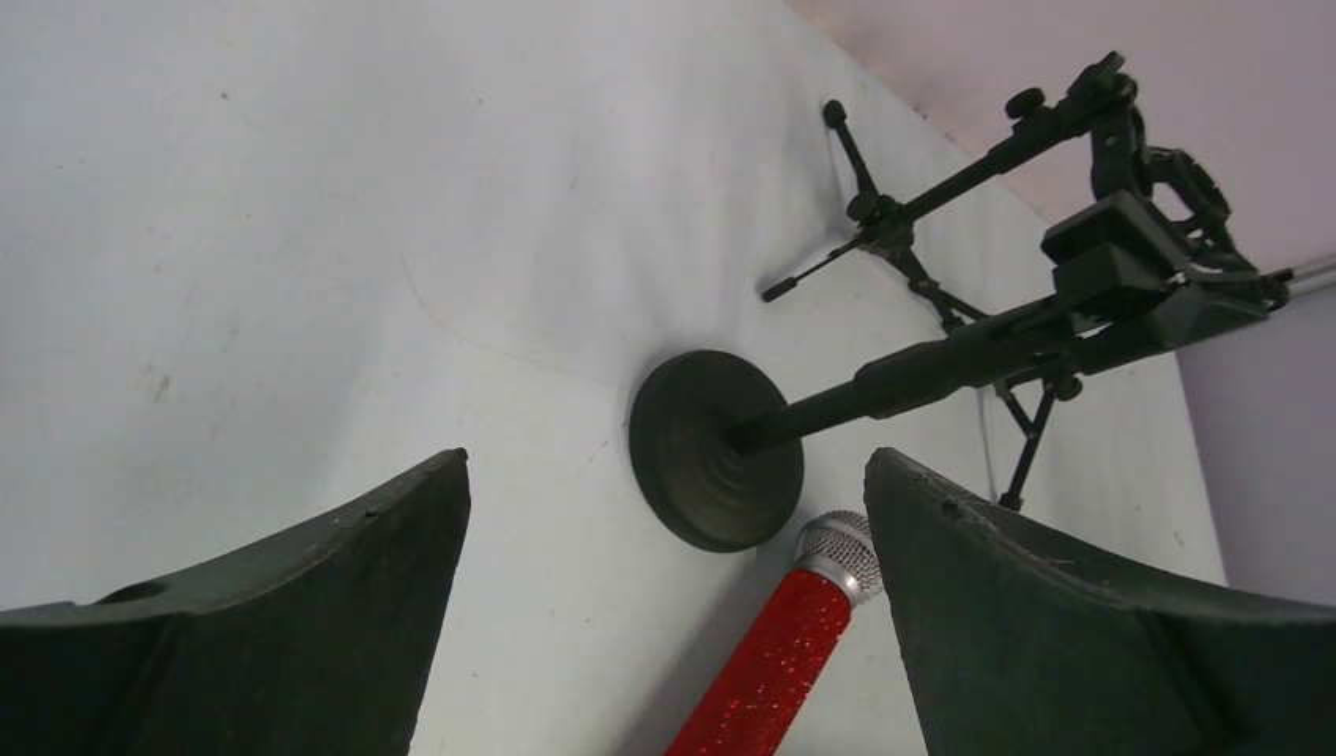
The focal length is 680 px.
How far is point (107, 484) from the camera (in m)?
0.22
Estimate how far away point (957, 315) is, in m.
0.54
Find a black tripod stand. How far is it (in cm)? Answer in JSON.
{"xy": [1157, 284], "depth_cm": 19.6}
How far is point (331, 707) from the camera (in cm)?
8.9
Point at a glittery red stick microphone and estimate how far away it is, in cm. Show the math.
Pixel: (744, 712)
Edge pixels: (752, 627), (820, 669)
Apparent span = √((820 − 752)² + (669 − 627)²) = 80 px
Real span ≈ 3.7 cm
Distance from the camera = focal length × real span / apparent span = 680 × 3.7 / 80 = 31.4 cm
